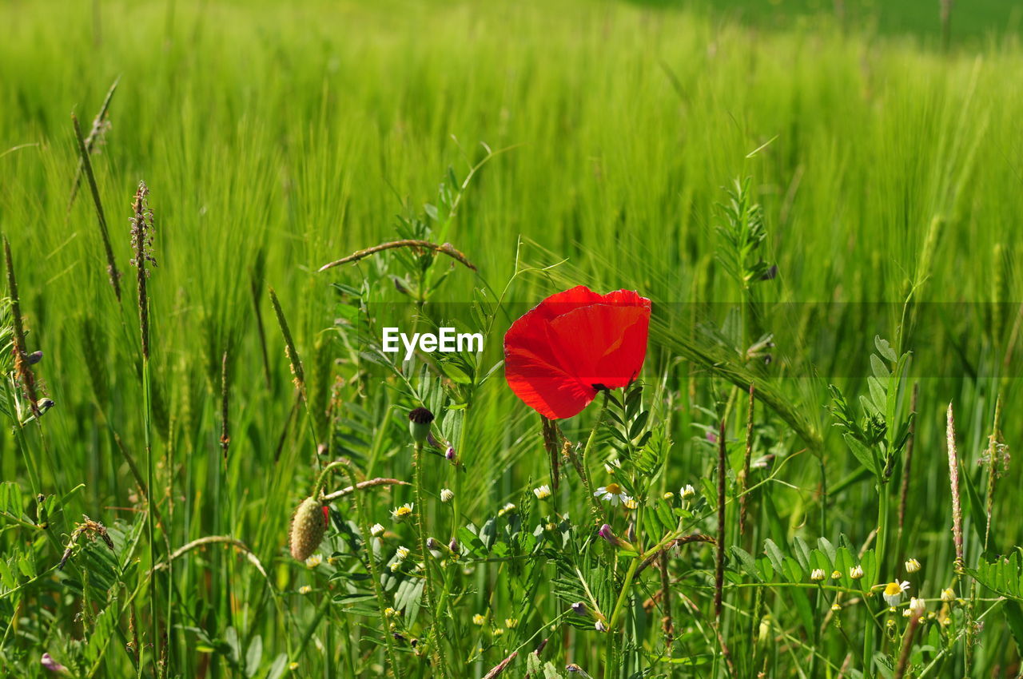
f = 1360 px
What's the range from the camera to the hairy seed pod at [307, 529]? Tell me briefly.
Approximately 0.487m.
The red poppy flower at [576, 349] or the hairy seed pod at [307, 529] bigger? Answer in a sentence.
That's the red poppy flower.
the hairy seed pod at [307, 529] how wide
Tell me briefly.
Approximately 0.011m.
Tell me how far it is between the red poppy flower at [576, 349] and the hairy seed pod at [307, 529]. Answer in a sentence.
The distance is about 0.117m.
